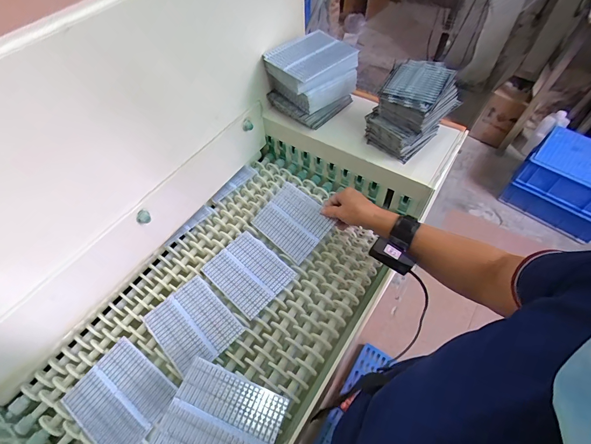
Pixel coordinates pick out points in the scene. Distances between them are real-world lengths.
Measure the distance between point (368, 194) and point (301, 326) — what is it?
1.041 feet

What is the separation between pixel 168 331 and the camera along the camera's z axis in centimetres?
54.3

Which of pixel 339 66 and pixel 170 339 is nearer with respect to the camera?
pixel 170 339

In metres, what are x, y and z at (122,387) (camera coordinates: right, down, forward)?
(-0.271, 0.259, 0.494)

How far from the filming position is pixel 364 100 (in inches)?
28.97

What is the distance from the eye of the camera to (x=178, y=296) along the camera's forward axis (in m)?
0.579

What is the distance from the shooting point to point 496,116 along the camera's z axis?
6.408 feet

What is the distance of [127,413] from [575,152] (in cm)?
202.9

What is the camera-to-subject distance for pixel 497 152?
199.6cm

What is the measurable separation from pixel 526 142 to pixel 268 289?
2025 millimetres

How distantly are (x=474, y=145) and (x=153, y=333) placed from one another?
7.036 feet

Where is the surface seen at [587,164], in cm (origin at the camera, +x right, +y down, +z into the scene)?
(136.5, -26.8, 147.6)

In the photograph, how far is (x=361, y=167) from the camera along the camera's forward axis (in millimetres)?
647

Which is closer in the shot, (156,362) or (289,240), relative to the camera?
(156,362)

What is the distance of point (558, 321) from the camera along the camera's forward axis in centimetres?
23.8

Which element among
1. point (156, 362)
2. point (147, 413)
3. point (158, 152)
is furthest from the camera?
point (158, 152)

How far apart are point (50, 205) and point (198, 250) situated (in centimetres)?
26.4

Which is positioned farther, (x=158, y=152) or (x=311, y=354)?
(x=158, y=152)

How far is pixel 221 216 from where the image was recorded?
0.695 meters

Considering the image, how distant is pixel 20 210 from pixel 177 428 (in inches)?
16.56

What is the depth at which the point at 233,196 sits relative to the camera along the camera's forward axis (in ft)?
2.346

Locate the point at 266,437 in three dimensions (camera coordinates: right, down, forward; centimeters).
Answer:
(-3.7, 27.9, 41.0)

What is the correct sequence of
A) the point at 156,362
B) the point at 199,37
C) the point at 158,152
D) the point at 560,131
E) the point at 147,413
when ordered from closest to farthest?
the point at 147,413
the point at 156,362
the point at 199,37
the point at 158,152
the point at 560,131
